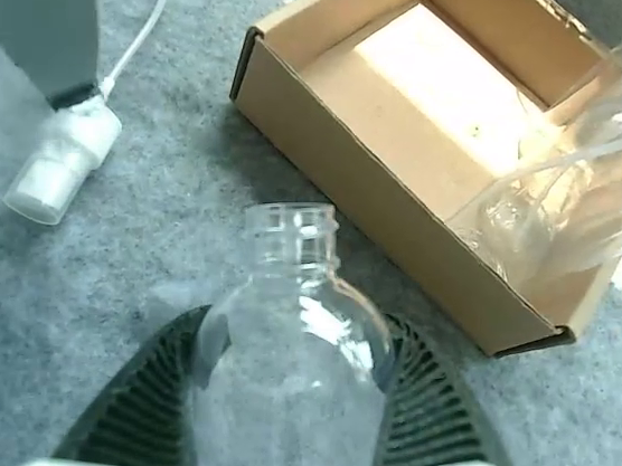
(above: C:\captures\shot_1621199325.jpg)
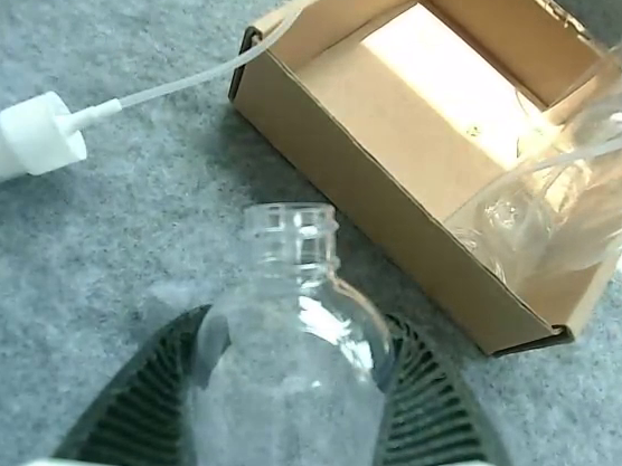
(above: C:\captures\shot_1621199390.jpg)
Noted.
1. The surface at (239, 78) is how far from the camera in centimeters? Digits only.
19.5
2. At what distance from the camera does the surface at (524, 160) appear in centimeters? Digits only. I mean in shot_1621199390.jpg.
24.6
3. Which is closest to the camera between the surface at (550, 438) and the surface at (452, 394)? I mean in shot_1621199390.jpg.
surface at (452, 394)
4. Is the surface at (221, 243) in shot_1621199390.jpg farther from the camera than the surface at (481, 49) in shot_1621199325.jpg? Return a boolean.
false
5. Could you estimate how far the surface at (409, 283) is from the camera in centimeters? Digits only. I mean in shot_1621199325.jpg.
20.2
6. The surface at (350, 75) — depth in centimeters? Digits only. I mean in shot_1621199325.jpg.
24.0
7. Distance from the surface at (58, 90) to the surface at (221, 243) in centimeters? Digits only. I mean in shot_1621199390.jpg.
8.4
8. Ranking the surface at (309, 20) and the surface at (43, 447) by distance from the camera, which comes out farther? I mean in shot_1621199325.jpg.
surface at (309, 20)
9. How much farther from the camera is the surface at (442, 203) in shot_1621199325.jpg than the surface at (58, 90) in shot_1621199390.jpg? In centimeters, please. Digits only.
3.7
